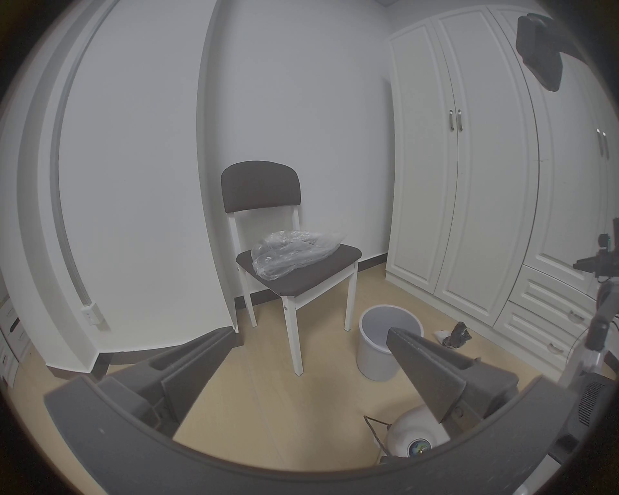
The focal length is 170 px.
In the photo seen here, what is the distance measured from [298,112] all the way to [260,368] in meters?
1.272

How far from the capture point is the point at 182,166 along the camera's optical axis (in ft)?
1.363

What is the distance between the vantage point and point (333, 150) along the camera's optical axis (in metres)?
0.929

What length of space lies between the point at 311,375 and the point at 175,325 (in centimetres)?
59.6

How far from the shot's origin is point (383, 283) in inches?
46.42

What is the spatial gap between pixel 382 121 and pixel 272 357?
164.8 centimetres

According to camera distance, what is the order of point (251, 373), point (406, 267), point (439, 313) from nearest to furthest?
point (251, 373), point (439, 313), point (406, 267)

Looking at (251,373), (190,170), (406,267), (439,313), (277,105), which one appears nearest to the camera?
(190,170)

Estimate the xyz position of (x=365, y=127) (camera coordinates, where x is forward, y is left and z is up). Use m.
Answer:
(0.969, -0.384, 0.836)

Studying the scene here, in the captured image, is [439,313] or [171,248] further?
[439,313]

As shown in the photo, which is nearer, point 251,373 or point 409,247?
point 251,373

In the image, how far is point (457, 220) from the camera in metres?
0.663

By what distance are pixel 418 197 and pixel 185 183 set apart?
43.59 inches

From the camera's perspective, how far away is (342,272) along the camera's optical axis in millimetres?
604

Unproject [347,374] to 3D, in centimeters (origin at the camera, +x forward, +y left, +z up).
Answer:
(56.0, -15.2, -50.9)

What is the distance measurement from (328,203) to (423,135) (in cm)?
69.5

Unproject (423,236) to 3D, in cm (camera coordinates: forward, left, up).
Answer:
(86.2, -67.0, 6.6)

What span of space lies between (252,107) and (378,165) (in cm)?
92.7

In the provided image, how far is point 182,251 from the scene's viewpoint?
0.493 metres

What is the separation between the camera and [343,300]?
1.023m

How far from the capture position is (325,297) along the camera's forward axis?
106.0 cm

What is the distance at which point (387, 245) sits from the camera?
1453 mm

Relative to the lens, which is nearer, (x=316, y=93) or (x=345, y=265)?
(x=345, y=265)
